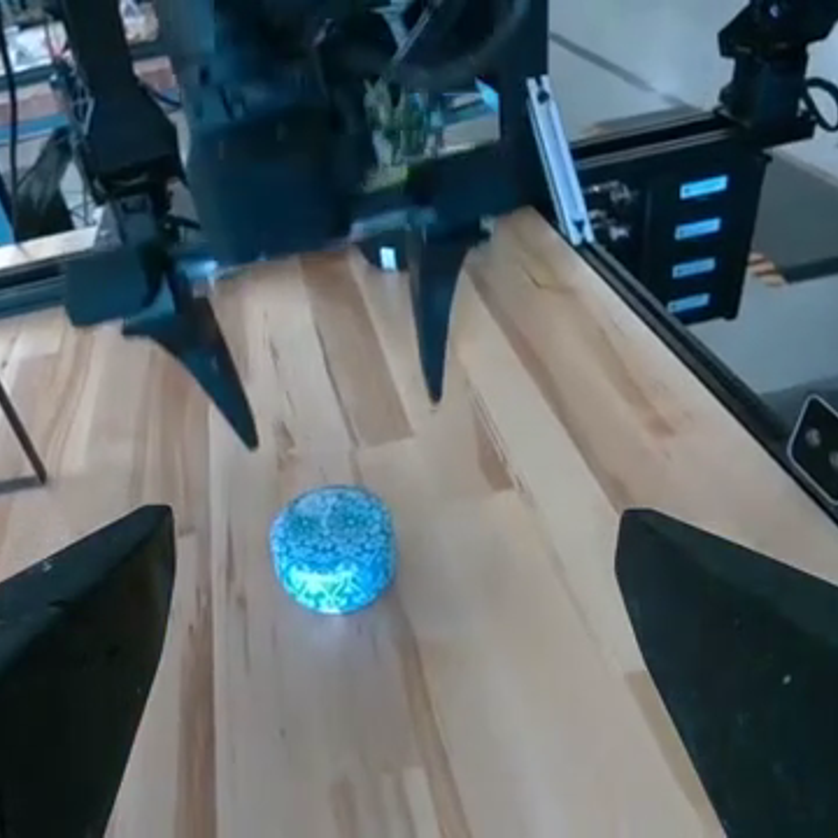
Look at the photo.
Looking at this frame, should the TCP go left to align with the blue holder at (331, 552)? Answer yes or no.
yes

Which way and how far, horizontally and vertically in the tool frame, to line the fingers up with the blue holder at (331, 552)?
Left by 1.1 centimetres / down by 12.9 centimetres.

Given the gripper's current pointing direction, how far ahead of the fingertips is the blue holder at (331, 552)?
About 22.8 centimetres.

